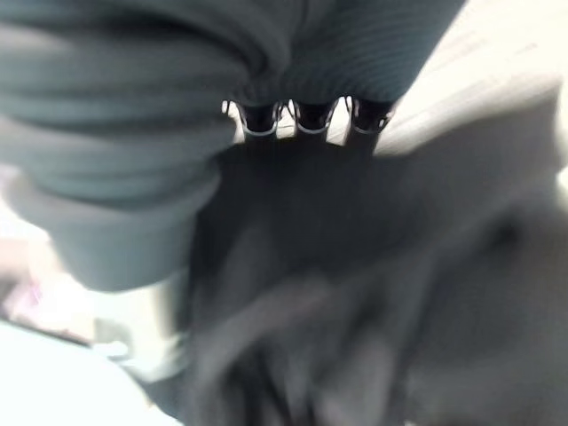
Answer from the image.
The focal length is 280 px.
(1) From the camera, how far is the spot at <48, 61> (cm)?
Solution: 8.6 cm
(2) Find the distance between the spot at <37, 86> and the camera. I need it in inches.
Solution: 3.6 in
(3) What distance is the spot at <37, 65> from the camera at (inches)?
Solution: 3.4 in
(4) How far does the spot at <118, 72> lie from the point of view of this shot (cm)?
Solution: 9.4 cm
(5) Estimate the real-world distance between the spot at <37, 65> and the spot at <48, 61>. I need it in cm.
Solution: 0.4 cm
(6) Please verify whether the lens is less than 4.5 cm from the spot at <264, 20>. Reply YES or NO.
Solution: NO
